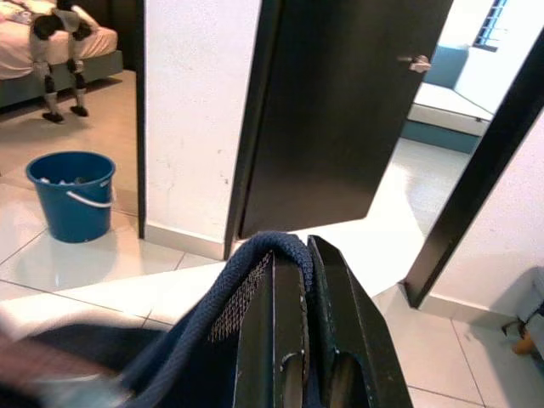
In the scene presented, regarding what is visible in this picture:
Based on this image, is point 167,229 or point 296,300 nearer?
point 296,300

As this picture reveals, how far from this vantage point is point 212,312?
0.099 metres

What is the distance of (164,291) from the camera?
111.8 cm

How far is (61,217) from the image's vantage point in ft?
3.717

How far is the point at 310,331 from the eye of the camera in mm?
78

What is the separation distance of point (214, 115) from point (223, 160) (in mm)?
141

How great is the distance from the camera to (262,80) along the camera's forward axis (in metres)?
0.981

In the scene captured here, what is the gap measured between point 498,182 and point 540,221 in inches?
7.44

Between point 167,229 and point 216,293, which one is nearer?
point 216,293

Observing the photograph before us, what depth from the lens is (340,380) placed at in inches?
2.59

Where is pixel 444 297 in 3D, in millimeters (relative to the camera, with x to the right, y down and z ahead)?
(608, 356, 1198)

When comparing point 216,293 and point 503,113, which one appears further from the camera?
point 503,113

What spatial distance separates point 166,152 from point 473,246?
1033 millimetres

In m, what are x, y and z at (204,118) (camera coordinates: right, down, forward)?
(-0.201, -0.231, 1.022)

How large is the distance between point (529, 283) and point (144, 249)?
1320 mm

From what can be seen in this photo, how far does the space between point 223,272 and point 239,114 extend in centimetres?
94.3

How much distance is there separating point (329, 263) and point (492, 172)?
1.115 metres

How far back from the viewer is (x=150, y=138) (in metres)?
1.078

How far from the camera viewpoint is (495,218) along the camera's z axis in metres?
1.045

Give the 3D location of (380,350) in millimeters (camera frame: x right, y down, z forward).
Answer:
(21, 30, 67)

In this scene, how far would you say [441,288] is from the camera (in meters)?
1.189
